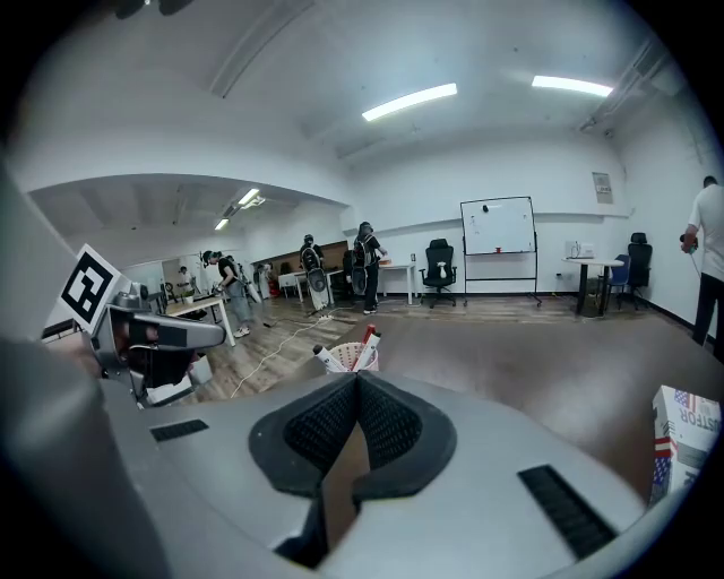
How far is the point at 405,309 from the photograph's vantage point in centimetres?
287.1

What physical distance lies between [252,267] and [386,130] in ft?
21.361

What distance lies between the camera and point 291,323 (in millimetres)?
2793

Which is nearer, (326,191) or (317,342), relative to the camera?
(317,342)

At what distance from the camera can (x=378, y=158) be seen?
3.082m

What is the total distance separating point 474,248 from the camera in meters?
2.506

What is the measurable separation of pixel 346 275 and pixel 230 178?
274.9cm

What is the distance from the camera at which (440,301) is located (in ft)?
9.674

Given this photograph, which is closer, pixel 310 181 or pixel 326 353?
pixel 326 353

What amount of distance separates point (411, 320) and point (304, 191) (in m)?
2.708

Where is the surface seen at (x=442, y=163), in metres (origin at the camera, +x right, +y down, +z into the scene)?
(1.499, -2.240, 2.523)

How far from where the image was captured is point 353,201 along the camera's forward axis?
11.711ft

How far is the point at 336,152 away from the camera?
3.012 meters

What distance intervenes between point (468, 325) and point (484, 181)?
123.72 inches

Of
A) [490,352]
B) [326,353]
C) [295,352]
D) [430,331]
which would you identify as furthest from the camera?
[295,352]

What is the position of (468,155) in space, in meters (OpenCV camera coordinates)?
(1.903, -2.303, 2.249)

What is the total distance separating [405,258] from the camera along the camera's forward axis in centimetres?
340.2

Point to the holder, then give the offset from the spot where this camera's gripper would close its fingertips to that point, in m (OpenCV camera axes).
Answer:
(351, 357), offset (-0.009, 0.076, 0.189)
